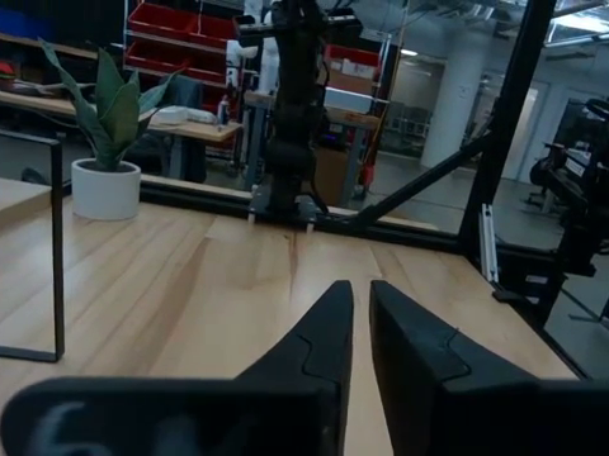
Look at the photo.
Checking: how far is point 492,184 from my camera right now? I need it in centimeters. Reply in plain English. The camera is separated from point 492,184 by 74.2 cm.
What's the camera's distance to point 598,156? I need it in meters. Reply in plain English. The distance between the lens and point 598,156 is 0.708 m.
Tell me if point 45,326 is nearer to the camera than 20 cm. no
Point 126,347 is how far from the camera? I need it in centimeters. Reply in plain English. In this image, the depth of point 126,347 is roughly 37.7 cm.
